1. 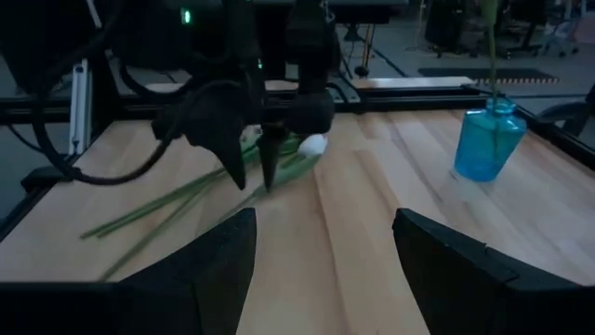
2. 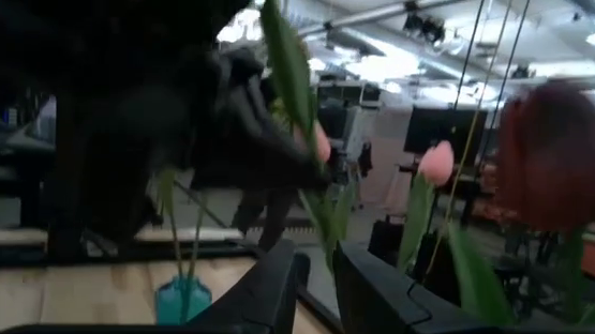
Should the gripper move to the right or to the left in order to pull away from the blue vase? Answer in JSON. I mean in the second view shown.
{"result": "right"}
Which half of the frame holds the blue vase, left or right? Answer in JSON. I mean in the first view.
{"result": "right"}
